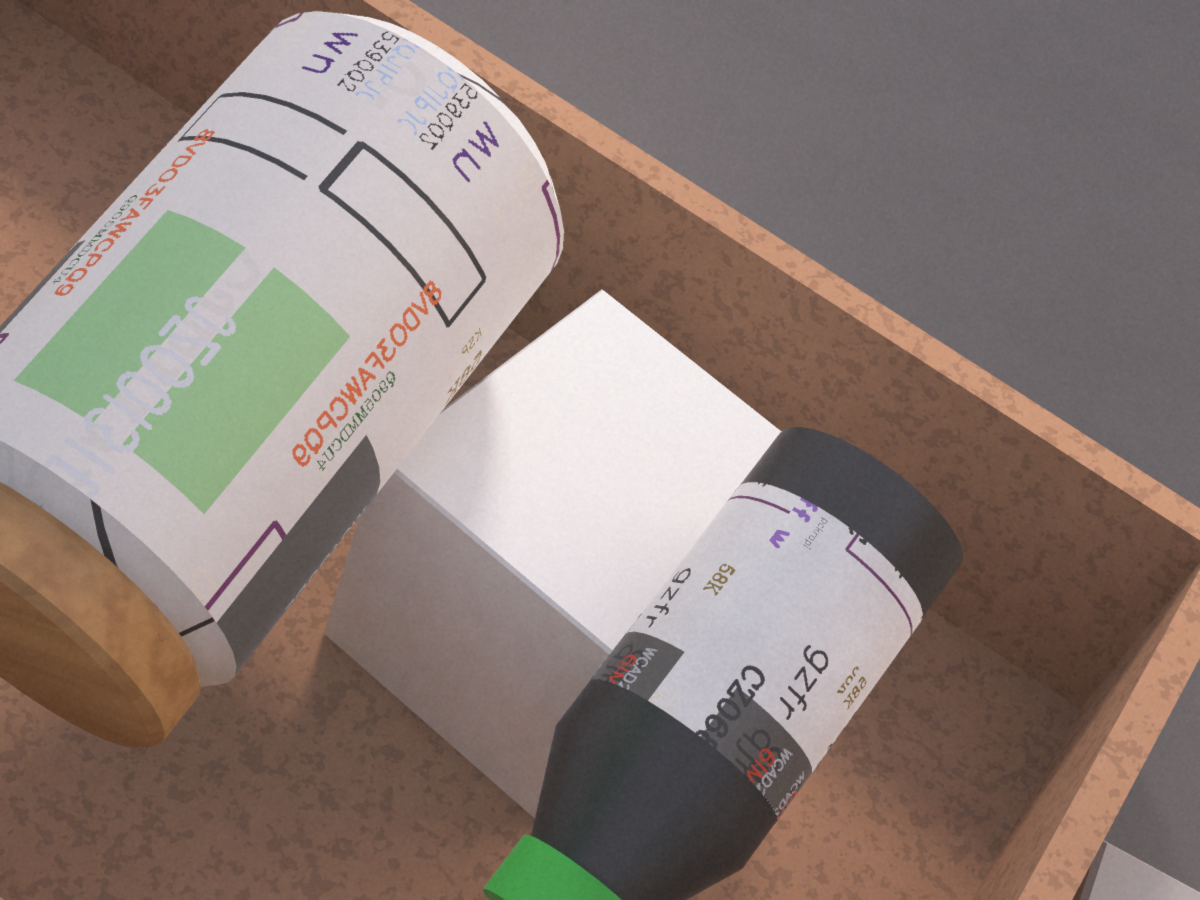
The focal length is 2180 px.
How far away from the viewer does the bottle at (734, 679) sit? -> 16 in
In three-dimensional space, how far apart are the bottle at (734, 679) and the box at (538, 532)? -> 3 in
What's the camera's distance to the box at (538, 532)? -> 18 in
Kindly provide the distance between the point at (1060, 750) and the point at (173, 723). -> 9 in
